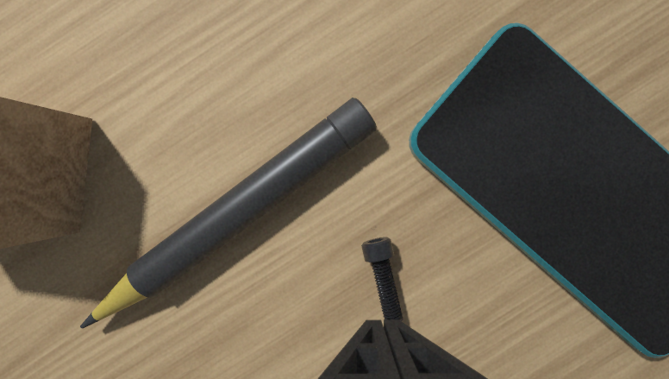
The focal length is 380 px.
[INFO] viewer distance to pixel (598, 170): 6 inches.
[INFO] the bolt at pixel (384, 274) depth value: 6 inches.
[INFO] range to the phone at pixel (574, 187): 6 inches.
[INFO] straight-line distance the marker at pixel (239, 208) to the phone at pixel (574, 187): 5 inches.
